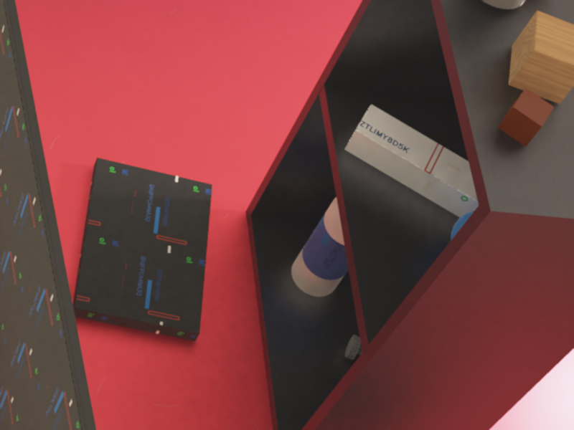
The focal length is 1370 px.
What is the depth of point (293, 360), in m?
1.608
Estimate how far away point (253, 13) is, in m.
1.924
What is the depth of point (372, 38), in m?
1.446
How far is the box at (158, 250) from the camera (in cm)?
164.8
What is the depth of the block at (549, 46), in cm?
119.2
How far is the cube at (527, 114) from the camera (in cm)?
114.2
